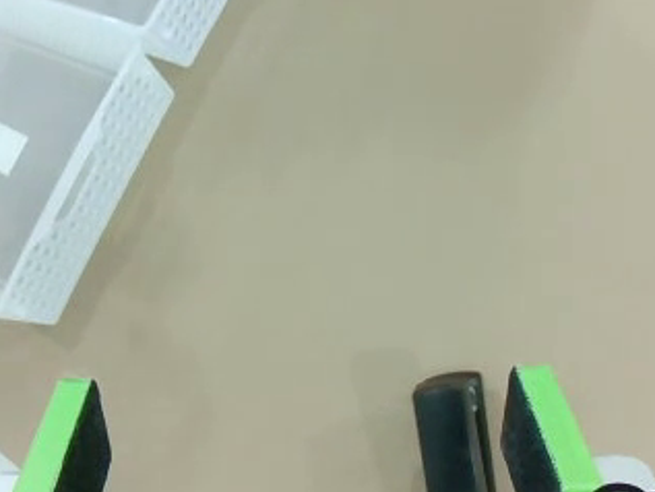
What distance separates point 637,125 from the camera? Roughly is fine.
0.43 m.
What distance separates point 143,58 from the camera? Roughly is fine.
0.48 m.
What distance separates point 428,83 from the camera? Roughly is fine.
0.48 m.
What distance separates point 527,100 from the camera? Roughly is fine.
0.45 m.
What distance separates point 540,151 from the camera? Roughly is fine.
0.44 m.
